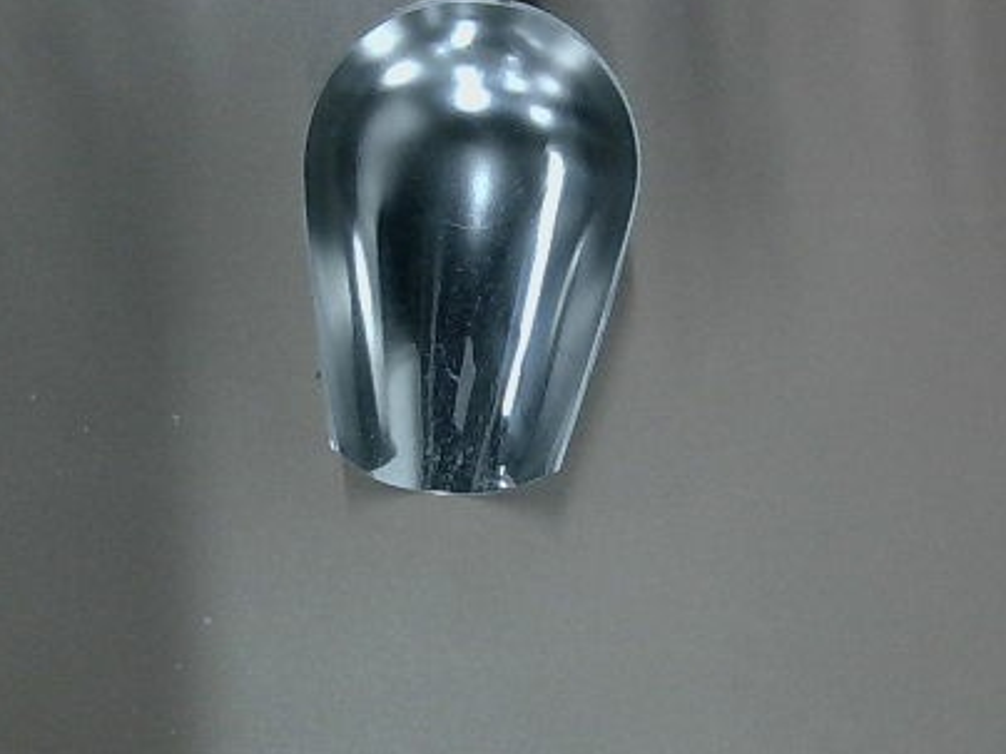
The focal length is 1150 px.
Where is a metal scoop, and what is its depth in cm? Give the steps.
Pixel: (471, 165)
Opposite edges: (310, 135), (633, 135)
Size in the image = 633 - 310 = 323 px
True size ≈ 9.2 cm
Depth = focal length · true size / size in the image = 1150 · 9.2 / 323 = 32.8 cm
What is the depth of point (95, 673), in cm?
35.3
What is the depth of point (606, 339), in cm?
37.0
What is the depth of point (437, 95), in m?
0.324
